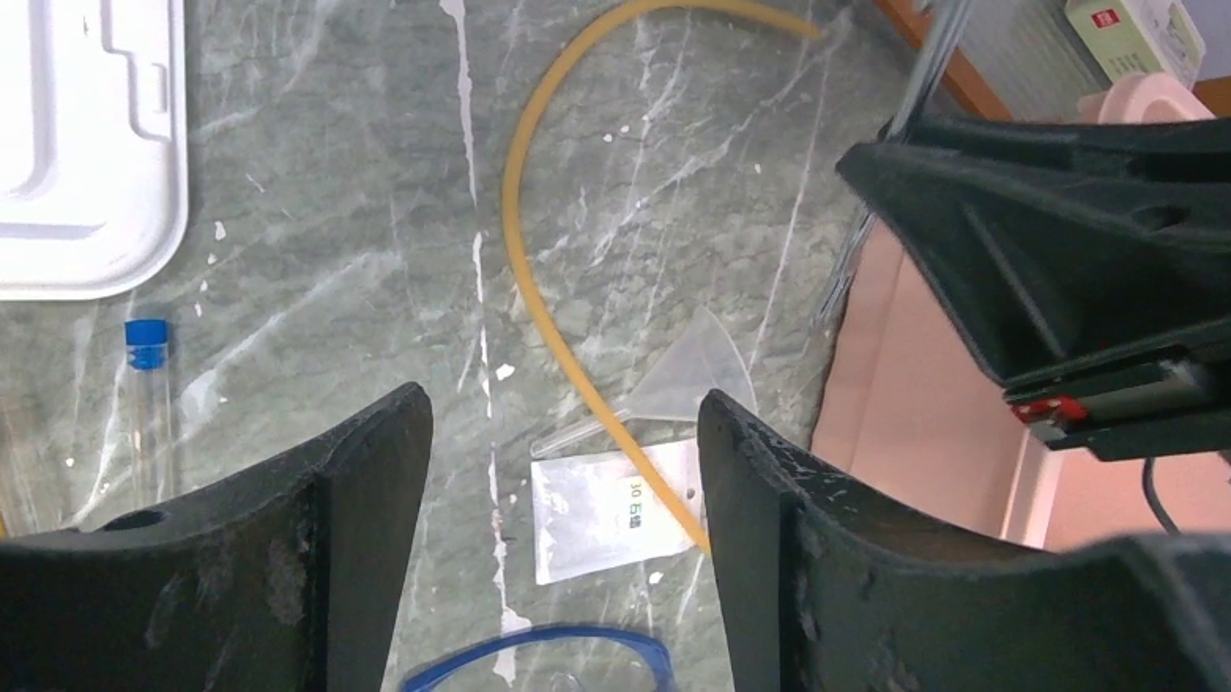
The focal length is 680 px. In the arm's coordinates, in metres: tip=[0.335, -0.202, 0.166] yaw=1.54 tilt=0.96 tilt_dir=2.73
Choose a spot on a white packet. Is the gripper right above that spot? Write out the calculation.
White packet: at (604, 522)
Going straight down, the gripper lands at: (400, 349)
Offset right in the picture ≈ 0.100 m
Offset up in the picture ≈ -0.088 m
Picture right, in the arm's axes = (cos(yaw), sin(yaw)) = (cos(1.54), sin(1.54)) = (0.031, 1.000)
Picture up, in the arm's axes = (-sin(yaw), cos(yaw)) = (-1.000, 0.031)
Move = offset right · picture right + offset up · picture up = 0.100 · (0.031, 1.000) + (-0.088) · (-1.000, 0.031) = (0.091, 0.097) m
Goal = tip + move = (0.335, -0.202) + (0.091, 0.097) = (0.426, -0.105) m
Distance to move = √(0.091² + 0.097²) = 0.133 m
Lined up (within 0.02 m)? 0.133 ≥ 0.02, so no
